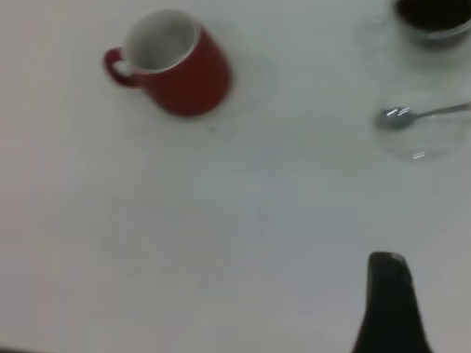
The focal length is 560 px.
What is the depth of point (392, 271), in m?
0.11
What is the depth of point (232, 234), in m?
0.53
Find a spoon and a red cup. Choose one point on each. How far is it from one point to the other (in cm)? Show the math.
Spoon: at (394, 118), depth ≈ 54.7 cm
Red cup: at (177, 62), depth ≈ 52.3 cm
Gap across the image ≈ 21.1 cm
Depth gap = 54.7 − 52.3 = 2.4 cm
Distance = √(gap across the image² + depth gap²) = √(21.1² + 2.4²) = 21.2 cm
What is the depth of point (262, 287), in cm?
50.1
